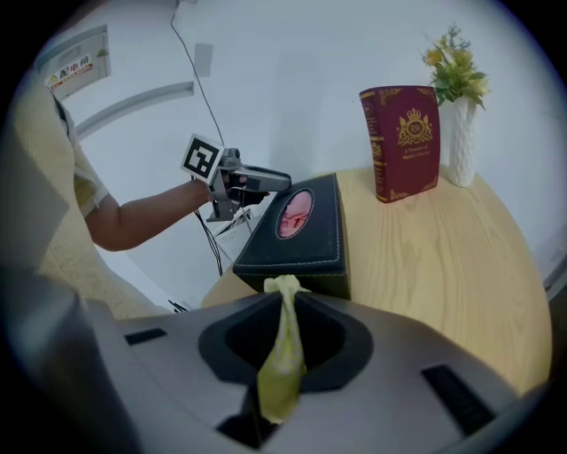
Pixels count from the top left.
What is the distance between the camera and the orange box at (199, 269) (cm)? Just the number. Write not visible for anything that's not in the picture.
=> not visible
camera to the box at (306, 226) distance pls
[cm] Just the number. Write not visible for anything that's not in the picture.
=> 15
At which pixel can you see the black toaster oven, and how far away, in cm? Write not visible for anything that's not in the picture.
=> not visible
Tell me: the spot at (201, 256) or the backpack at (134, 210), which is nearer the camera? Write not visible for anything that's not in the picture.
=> not visible
